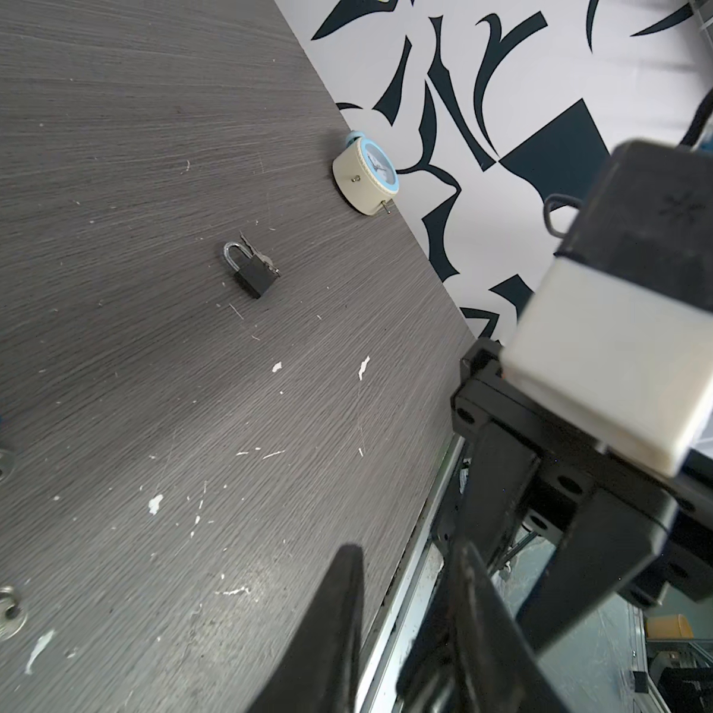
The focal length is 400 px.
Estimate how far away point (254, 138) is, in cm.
44.9
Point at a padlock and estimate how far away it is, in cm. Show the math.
Location: (255, 275)
Opposite edges: (225, 243), (270, 285)
Size in the image = sqrt((270 - 225)^2 + (285 - 243)^2) = 62 px
True size ≈ 5.4 cm
Distance from the camera = focal length * true size / size in the image = 400 * 5.4 / 62 = 34.8 cm
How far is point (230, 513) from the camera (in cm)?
28.3
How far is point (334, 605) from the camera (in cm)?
7.1
